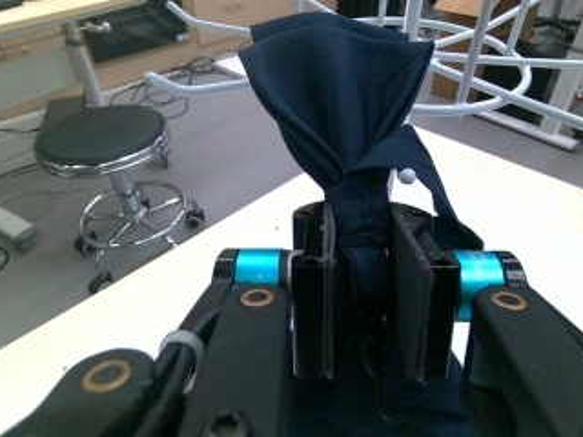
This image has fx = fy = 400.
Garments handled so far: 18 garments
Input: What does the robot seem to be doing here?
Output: It seems to be handling a piece of dark blue fabric at a white rack, perhaps hanging it up or taking it off.
Input: So is the spot at pixel (272, 64) further from the camera than 10 inches, would you say?
Output: No.
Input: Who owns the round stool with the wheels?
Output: Can't tell from the photo.
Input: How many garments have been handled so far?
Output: So far, 18 garments have been handled.
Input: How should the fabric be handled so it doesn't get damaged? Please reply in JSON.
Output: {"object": "dark blue fabric", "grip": "gentle but firm", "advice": ["move it slowly", "keep it from snagging on the white rack", "avoid pulling hard on the folds"]}
